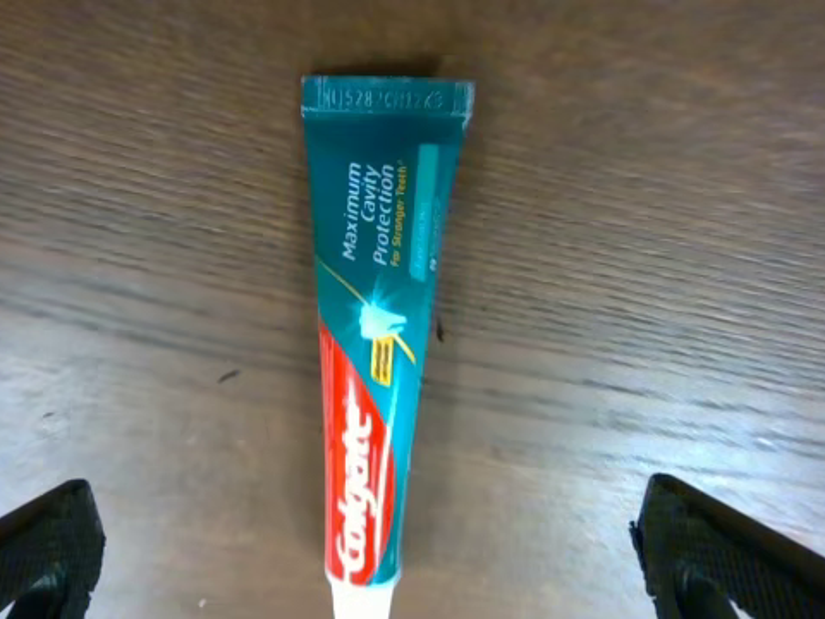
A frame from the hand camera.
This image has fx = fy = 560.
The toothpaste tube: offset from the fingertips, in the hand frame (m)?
right 0.003 / up 0.057 / forward 0.047
